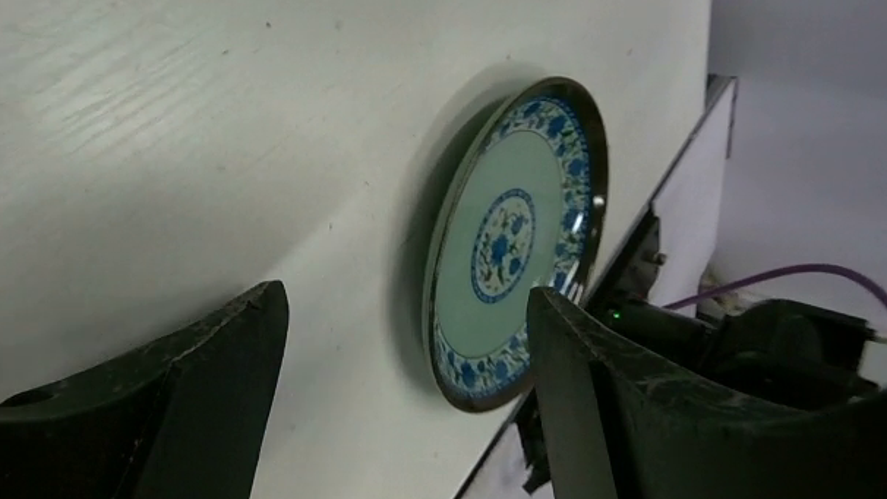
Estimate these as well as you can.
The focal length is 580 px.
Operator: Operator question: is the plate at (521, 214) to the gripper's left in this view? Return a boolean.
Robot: false
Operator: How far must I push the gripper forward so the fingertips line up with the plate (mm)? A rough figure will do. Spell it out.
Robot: ninety-two millimetres
